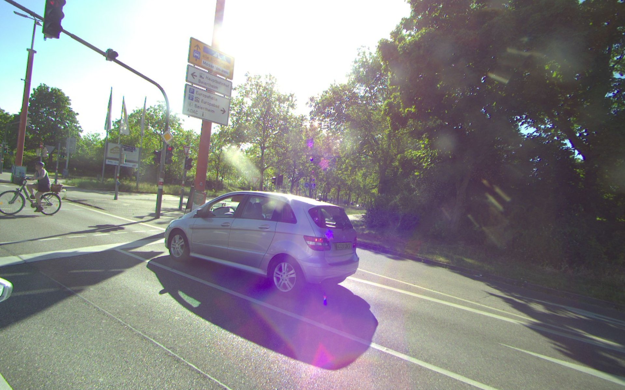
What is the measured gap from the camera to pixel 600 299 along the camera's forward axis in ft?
26.5

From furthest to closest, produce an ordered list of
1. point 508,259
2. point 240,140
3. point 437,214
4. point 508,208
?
point 240,140 > point 437,214 > point 508,208 > point 508,259

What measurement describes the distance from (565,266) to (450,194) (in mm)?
6190

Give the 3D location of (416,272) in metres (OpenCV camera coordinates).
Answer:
(2.91, 1.89, 9.14)

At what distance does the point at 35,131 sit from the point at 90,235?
58.1 metres

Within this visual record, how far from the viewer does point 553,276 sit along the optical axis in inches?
401

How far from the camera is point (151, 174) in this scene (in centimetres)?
7544

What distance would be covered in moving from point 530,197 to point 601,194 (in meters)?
2.48

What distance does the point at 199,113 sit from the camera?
1283 cm

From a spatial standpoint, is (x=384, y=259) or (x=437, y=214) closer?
(x=384, y=259)

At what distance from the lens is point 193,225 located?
632 centimetres

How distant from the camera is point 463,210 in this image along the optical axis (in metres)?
13.3

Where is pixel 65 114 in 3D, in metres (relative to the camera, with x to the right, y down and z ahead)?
(-41.05, -14.13, 53.08)

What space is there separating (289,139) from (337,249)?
29.0 metres

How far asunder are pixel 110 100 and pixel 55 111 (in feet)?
116

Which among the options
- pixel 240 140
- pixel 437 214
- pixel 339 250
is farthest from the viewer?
pixel 240 140

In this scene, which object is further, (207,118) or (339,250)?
(207,118)

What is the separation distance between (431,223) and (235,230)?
12.0 metres

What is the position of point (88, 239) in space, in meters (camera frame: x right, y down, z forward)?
(-5.35, 0.82, 7.64)

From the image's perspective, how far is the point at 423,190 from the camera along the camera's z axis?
17730 millimetres

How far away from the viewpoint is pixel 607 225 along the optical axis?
1171 centimetres

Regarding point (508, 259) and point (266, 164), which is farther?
point (266, 164)

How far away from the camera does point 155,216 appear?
47.6 feet
